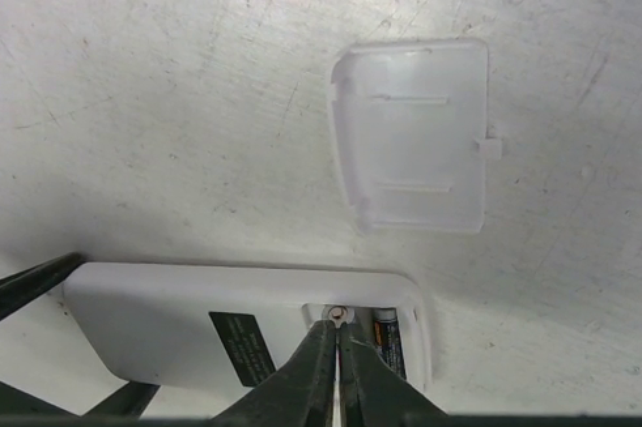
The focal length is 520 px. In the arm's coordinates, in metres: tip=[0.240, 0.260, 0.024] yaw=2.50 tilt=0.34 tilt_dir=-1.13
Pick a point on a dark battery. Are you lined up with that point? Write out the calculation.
Dark battery: at (385, 320)
Where the gripper would land: (347, 306)
Gap right in the picture ≈ 0.012 m
Gap up in the picture ≈ -0.004 m
Picture right, in the arm's axes = (cos(yaw), sin(yaw)) = (cos(2.50), sin(2.50)) = (-0.801, 0.598)
Picture up, in the arm's axes = (-sin(yaw), cos(yaw)) = (-0.598, -0.801)
Move = gap right × picture right + gap up × picture up = 0.012 × (-0.801, 0.598) + (-0.004) × (-0.598, -0.801) = (-0.007, 0.010) m
Target = tip + move = (0.240, 0.260) + (-0.007, 0.010) = (0.233, 0.270) m
Distance to move = √((-0.007)² + 0.010²) = 0.012 m
Lined up (within 0.02 m)? 0.012 < 0.02, so yes
